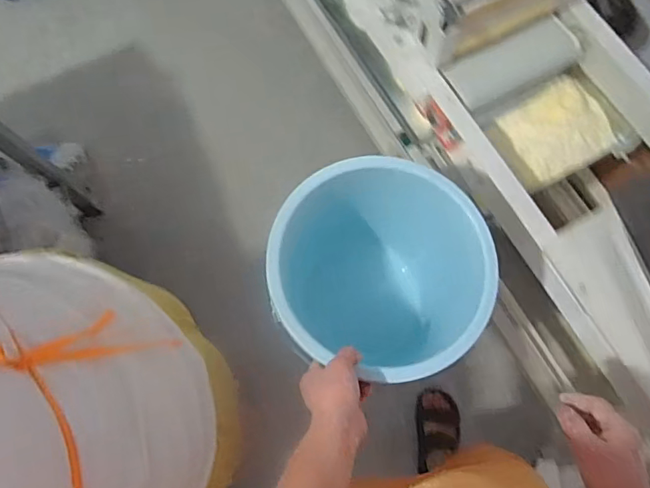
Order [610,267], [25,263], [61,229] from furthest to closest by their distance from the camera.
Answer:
[61,229] > [610,267] > [25,263]

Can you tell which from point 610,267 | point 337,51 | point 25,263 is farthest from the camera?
point 337,51

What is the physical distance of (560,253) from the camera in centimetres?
87.0

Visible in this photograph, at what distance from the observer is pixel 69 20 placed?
2.02 m

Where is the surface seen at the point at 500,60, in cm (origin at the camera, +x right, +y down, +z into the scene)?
(36.5, -38.1, 105.1)

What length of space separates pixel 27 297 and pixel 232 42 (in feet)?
5.73

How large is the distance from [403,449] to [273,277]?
0.93 m

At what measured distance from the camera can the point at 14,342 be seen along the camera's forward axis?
1.638 feet

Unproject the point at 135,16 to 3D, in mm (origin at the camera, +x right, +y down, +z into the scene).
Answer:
(-765, -921, 2050)

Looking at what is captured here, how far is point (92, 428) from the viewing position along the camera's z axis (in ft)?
1.62

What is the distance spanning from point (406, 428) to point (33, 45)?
1951 millimetres

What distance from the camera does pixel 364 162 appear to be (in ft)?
2.37

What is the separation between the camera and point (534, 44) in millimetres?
1058

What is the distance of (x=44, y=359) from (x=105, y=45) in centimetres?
185.2

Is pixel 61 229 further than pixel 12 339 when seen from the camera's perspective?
Yes

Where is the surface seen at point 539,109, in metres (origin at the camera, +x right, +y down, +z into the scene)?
(0.474, -0.296, 1.120)

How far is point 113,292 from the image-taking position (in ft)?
2.07

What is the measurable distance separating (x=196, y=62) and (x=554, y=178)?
149.5 cm

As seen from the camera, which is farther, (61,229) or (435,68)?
(61,229)

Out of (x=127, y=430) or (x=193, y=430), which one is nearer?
(x=127, y=430)

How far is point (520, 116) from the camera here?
111.5 cm

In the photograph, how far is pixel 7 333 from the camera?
50.1 centimetres

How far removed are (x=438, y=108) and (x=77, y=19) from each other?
5.603 feet
